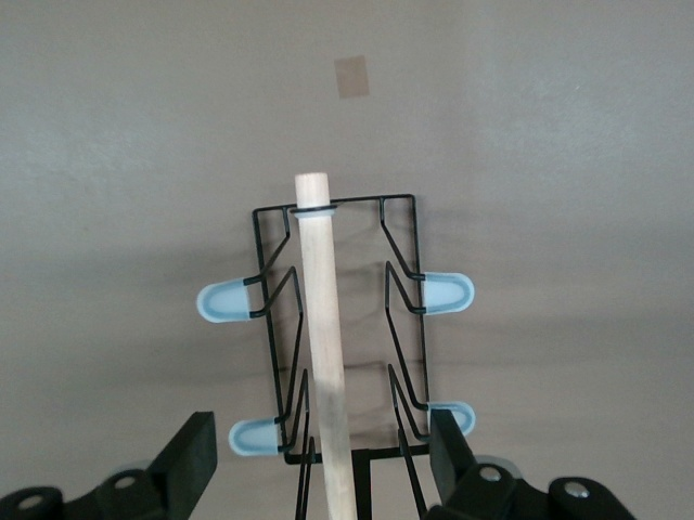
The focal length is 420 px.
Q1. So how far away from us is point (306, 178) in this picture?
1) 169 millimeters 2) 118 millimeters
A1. 1)

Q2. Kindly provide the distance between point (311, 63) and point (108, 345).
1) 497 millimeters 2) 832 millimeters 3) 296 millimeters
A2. 3)

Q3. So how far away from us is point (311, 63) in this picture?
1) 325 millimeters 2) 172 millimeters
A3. 1)

